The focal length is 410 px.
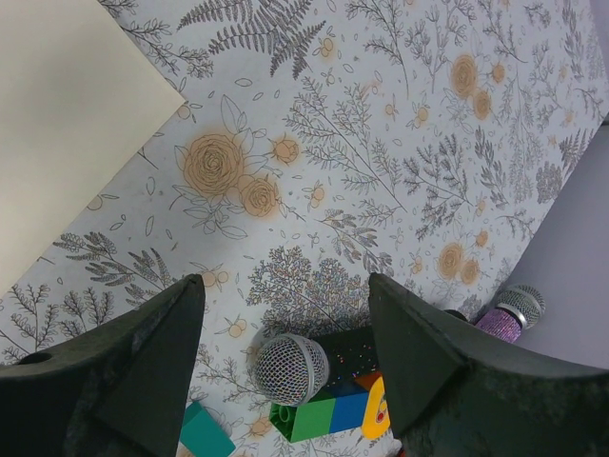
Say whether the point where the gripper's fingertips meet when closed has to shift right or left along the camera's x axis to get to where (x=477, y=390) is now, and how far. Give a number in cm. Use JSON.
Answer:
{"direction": "right", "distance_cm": 3.4}

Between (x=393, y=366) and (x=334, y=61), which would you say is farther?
(x=334, y=61)

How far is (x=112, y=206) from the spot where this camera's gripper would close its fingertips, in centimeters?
14.1

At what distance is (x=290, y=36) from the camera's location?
0.283m

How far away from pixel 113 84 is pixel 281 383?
21.8 centimetres

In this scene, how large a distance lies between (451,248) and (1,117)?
391mm

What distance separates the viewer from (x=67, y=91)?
21.3cm

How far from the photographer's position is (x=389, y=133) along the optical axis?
1.158 ft

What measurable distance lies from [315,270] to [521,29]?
0.338 m

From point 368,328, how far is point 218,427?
145mm

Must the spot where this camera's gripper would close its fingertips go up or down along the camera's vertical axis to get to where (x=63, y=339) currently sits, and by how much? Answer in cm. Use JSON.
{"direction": "down", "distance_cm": 4.5}

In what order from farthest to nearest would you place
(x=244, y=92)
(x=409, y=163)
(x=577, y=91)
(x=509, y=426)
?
(x=577, y=91)
(x=409, y=163)
(x=244, y=92)
(x=509, y=426)

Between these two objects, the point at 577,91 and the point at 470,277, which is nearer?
the point at 470,277

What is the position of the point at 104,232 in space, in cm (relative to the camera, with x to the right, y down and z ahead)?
(-11.8, 0.2, 23.6)

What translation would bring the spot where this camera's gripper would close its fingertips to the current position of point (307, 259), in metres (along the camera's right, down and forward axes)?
(0.009, 0.004, 0.178)

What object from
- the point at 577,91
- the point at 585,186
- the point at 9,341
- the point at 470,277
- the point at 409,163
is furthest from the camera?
the point at 585,186

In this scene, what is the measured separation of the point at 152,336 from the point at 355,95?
0.903 ft

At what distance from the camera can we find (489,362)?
7.0 centimetres

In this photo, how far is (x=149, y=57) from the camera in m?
0.234

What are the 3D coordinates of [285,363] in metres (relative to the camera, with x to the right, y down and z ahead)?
(-0.013, 0.095, 0.288)

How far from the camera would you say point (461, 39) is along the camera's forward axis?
0.383 meters

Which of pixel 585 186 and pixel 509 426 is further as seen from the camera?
pixel 585 186

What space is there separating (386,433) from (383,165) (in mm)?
277

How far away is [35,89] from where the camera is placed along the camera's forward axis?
0.672ft

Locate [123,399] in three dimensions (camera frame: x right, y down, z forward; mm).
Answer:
(-35, 33, 77)

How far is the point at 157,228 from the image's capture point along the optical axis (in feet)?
0.834

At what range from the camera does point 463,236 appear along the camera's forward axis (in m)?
0.442
